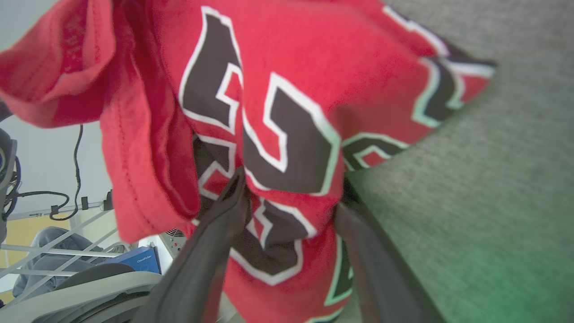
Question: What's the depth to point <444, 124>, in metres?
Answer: 0.060

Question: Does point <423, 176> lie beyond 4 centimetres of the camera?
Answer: yes

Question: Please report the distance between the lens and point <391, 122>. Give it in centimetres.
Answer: 6.4

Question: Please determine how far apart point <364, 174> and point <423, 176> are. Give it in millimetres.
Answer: 21

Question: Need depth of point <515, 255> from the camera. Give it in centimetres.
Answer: 5.4

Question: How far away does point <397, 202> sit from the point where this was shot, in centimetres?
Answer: 7.3

